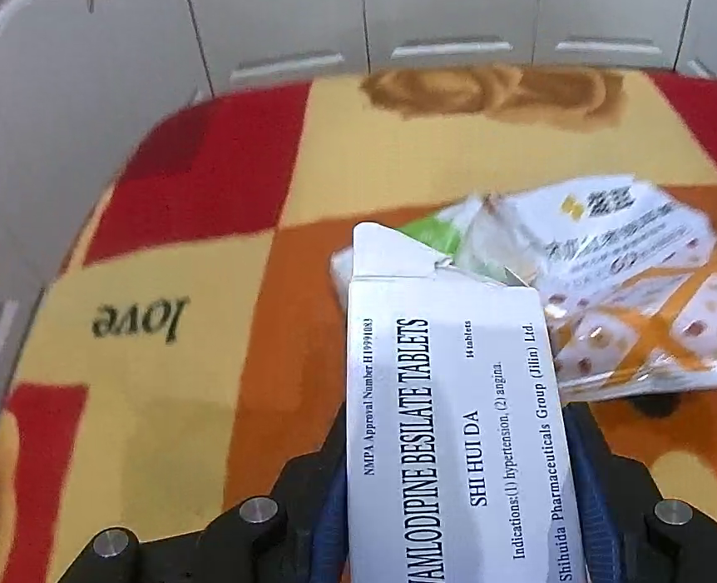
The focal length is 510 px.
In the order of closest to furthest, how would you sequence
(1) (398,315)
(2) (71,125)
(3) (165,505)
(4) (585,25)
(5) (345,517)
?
(5) (345,517)
(1) (398,315)
(3) (165,505)
(2) (71,125)
(4) (585,25)

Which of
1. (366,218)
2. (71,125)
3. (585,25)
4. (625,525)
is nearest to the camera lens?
(625,525)

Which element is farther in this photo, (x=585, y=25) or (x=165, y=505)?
(x=585, y=25)

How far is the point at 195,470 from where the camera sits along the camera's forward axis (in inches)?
7.19

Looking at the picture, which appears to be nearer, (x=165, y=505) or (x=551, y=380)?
(x=551, y=380)

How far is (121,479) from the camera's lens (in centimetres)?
18.3

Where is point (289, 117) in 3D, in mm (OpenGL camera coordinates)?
(-51, 119, -339)

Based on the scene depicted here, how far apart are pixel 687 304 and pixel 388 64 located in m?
1.328

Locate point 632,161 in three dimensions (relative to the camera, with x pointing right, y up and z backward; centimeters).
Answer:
(15.5, 7.6, -25.8)

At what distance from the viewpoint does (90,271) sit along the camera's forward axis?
0.269 m

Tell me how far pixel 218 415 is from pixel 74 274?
0.478 feet

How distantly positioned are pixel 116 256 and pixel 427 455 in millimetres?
240

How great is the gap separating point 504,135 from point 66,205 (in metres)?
0.682

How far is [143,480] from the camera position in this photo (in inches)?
7.19

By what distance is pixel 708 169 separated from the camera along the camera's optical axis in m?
0.247

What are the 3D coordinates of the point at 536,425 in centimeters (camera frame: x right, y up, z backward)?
(3.6, -2.8, -9.9)

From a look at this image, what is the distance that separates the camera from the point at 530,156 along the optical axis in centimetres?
27.3

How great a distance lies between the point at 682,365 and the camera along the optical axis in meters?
0.143

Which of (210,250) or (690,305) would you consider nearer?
(690,305)

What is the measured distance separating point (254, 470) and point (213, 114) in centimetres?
27.7

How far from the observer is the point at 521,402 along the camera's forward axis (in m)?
0.102

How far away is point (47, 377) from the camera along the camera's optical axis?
0.223m

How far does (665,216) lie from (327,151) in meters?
0.196
